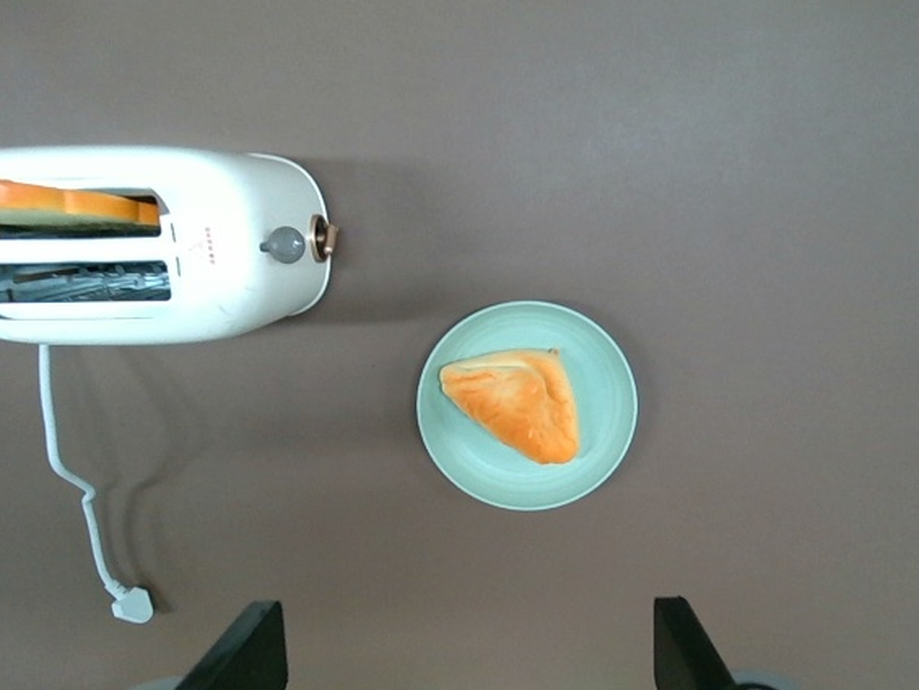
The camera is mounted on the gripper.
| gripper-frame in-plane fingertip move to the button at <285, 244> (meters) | left: 0.142; up: 0.108 |
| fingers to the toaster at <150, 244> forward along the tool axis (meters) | 0.265 |
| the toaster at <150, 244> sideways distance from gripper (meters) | left: 0.229 |
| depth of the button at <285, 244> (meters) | 0.411 |
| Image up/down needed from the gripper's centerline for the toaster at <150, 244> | up |
